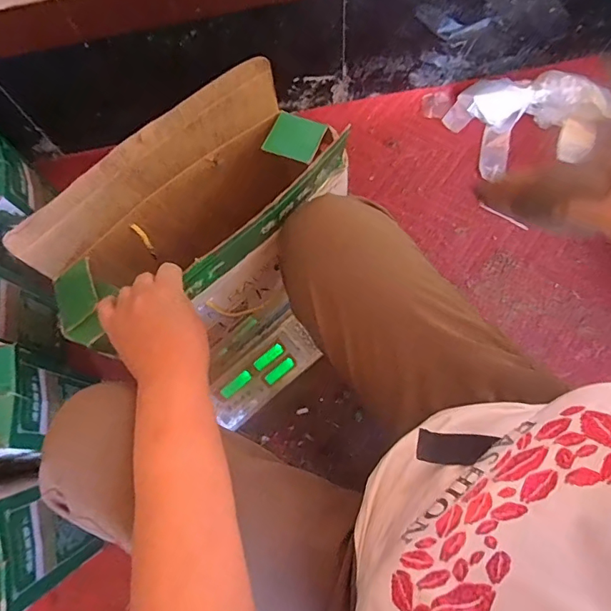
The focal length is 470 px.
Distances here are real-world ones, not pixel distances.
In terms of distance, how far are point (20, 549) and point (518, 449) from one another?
0.577 m

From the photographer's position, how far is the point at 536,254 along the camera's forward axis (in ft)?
2.893

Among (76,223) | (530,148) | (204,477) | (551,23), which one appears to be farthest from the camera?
(530,148)

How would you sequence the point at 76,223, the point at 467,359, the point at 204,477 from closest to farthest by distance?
1. the point at 204,477
2. the point at 467,359
3. the point at 76,223

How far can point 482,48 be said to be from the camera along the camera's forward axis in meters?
0.934

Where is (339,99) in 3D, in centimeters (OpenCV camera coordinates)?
(7.2, -43.2, 97.1)

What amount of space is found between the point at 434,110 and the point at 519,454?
2.835ft

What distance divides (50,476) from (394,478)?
28.3cm

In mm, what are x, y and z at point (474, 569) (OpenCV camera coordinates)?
(90, 140, 252)

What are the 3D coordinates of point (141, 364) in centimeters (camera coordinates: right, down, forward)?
(-13.5, 4.9, 39.2)

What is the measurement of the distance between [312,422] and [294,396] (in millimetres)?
56

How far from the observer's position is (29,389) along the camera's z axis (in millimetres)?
652

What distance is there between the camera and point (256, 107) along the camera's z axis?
57.4cm

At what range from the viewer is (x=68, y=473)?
38.6cm

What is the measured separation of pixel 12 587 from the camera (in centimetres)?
54.4

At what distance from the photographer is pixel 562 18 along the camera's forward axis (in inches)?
34.96

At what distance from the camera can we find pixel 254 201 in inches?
28.78

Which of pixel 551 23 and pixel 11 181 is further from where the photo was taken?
pixel 551 23

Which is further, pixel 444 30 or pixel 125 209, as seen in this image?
pixel 444 30

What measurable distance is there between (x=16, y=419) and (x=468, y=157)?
0.909 metres

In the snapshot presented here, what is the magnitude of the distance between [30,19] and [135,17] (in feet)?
0.465

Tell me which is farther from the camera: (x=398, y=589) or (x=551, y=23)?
(x=551, y=23)

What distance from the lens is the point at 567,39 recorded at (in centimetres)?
94.1
